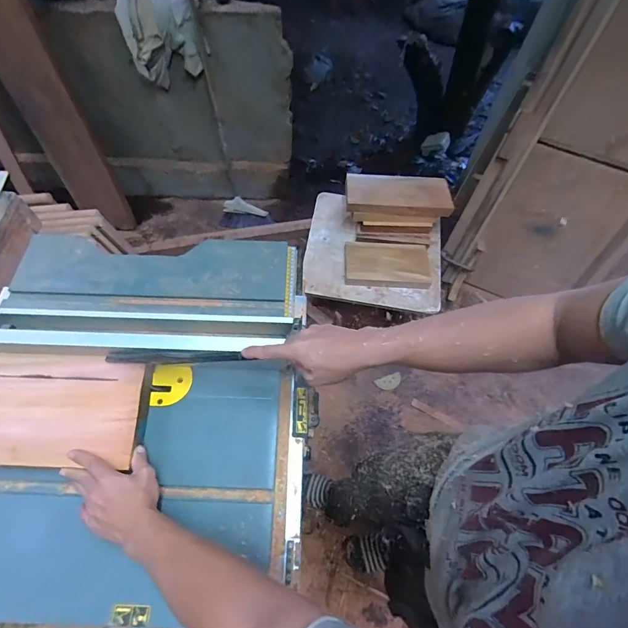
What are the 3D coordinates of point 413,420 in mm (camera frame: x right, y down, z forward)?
(418, 455, 1549)

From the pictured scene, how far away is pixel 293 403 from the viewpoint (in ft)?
2.053

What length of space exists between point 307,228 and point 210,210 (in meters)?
0.528

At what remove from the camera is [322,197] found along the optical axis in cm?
155.5

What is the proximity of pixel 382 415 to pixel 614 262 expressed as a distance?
52.05 inches

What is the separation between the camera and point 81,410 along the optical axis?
551 millimetres

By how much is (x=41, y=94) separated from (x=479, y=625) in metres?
2.084

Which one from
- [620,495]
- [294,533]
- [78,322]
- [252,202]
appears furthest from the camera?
[252,202]

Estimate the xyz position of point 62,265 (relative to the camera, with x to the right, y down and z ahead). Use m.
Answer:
(-0.530, -0.101, 0.736)

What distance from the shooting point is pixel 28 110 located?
154.5 centimetres

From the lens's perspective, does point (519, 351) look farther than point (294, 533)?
No

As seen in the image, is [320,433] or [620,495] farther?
[320,433]

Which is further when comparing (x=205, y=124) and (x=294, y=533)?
(x=205, y=124)

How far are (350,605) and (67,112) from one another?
225.5 cm

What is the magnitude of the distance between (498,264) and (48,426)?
185.6cm

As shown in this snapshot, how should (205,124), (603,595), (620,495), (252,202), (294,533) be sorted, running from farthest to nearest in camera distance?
(252,202) → (205,124) → (294,533) → (620,495) → (603,595)

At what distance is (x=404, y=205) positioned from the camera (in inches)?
53.57

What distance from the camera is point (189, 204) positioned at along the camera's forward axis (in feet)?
6.289

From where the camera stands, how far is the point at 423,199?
4.557ft

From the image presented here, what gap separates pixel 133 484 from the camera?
1.527 feet

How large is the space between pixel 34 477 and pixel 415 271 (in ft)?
4.020

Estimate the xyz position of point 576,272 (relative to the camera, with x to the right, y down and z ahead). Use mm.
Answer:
(1235, -193, 1799)

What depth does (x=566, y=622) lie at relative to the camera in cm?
20.1
